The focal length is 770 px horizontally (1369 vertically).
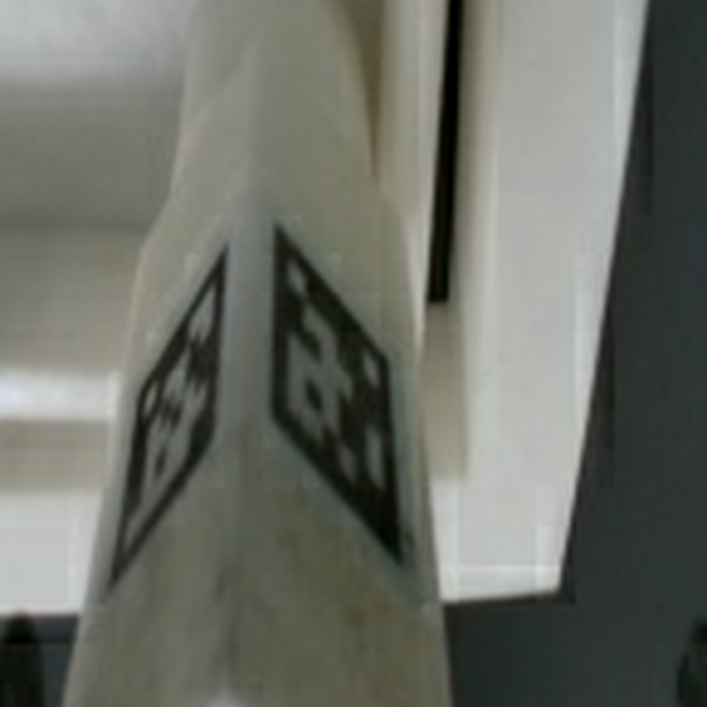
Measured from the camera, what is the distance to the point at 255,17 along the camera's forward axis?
0.13m

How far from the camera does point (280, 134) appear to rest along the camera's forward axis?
10.9cm

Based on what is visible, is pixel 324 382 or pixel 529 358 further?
pixel 529 358

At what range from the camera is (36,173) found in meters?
0.15

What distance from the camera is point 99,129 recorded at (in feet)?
0.48

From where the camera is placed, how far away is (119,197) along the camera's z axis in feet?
0.49

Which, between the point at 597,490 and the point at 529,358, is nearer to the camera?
the point at 529,358

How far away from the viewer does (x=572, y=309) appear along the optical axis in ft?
0.44

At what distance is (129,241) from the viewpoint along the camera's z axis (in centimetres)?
15.3

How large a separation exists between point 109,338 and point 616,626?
0.14 m

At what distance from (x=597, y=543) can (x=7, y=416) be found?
0.14 meters

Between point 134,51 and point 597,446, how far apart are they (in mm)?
116

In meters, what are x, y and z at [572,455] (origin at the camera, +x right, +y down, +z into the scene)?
(0.041, 0.011, 0.147)

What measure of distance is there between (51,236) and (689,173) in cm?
12.9

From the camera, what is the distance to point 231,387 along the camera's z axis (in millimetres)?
85

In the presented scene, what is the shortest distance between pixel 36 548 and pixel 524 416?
3.73 inches

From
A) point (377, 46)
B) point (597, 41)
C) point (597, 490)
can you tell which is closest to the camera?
point (597, 41)

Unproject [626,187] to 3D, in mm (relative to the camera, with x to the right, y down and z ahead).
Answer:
(55, -19, 159)

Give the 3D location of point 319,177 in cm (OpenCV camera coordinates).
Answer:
(-0.5, -1.4, 11.0)

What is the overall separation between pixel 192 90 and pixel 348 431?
56 millimetres

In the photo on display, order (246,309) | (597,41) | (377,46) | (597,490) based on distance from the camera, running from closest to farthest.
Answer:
(246,309), (597,41), (377,46), (597,490)

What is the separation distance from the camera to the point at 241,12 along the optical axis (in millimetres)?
127

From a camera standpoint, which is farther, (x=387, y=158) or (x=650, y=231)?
(x=650, y=231)
